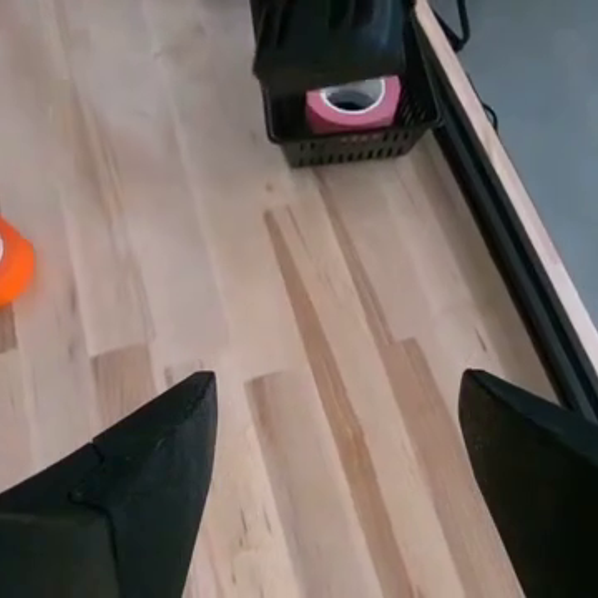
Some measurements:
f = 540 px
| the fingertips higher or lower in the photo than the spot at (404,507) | higher |
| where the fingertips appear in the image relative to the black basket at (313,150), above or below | below |
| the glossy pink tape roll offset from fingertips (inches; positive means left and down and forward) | (-1, -2, 11) |
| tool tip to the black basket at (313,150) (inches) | 11 |
